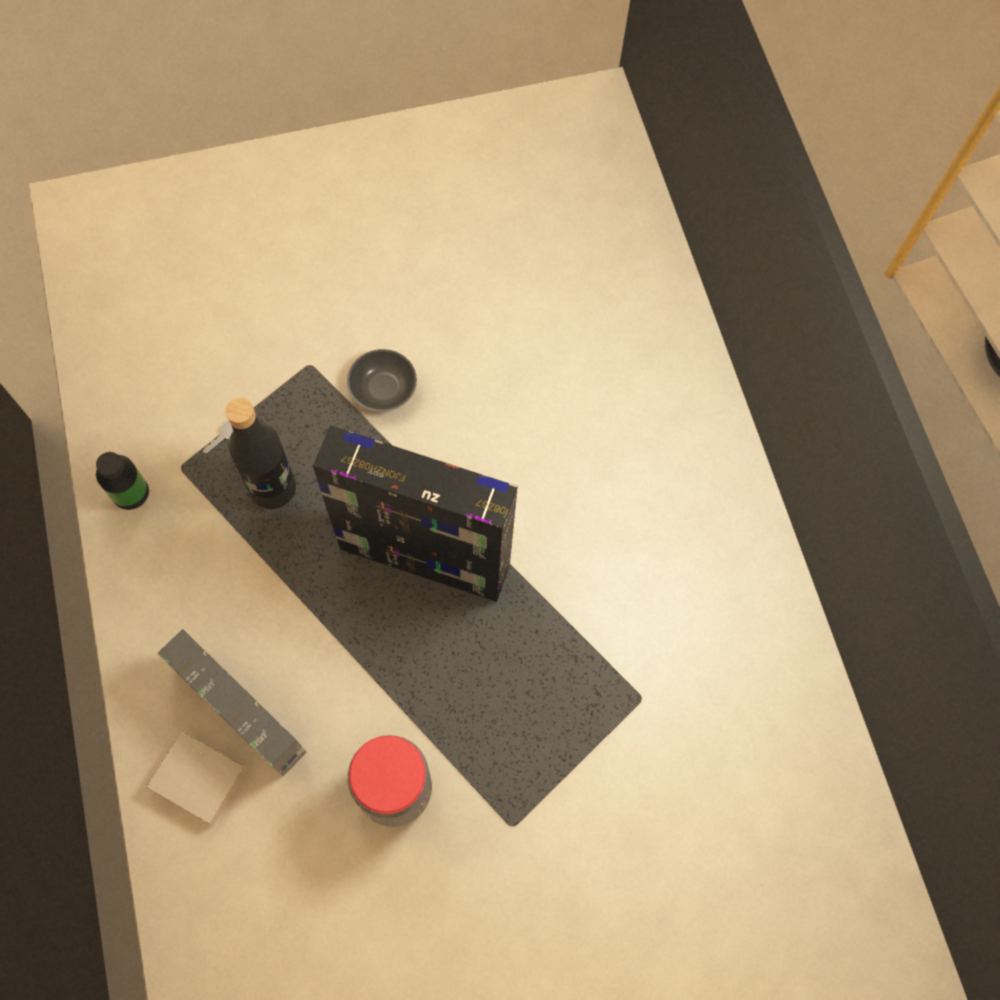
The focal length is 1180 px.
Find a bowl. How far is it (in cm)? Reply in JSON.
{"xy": [381, 380], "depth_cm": 155.8}
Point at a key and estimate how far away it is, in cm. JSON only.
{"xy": [221, 437], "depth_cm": 152.3}
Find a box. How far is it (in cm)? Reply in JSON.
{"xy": [417, 512], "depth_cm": 124.2}
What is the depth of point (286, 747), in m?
1.302
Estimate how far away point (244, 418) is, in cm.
128.4
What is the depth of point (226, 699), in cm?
131.9
